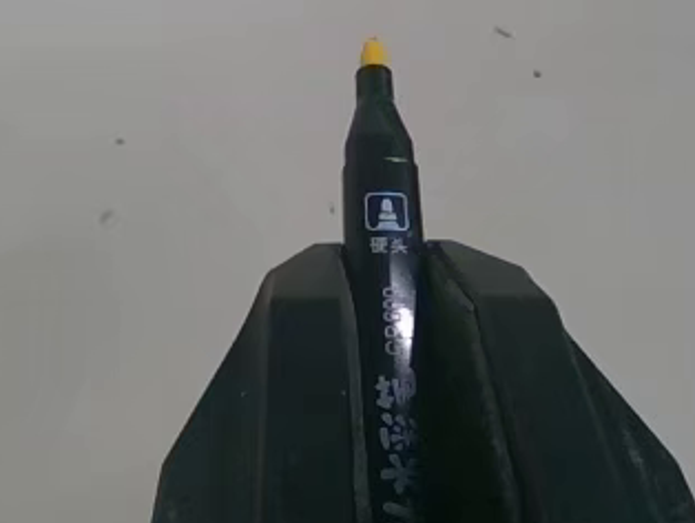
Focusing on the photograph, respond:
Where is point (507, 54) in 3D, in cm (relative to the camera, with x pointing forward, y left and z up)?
(24.4, -4.5, 5.8)

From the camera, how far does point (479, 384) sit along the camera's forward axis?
2.72 inches

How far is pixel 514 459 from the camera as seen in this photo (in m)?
0.064

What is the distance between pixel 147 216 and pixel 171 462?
16.2cm

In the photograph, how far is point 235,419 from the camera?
0.067 m

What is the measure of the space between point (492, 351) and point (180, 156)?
0.174 meters

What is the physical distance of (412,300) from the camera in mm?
87

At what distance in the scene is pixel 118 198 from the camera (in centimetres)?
22.6

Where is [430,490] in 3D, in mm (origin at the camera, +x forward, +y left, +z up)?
(76, -7, -19)

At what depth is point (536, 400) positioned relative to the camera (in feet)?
0.220

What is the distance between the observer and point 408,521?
0.075 m

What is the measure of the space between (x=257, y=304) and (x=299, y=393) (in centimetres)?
1.5

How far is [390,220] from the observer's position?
9.4cm

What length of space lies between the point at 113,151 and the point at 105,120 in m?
0.013

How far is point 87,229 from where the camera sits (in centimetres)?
22.1

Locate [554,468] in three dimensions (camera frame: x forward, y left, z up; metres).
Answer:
(0.063, -0.014, -0.014)

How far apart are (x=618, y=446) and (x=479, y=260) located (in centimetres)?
2.7
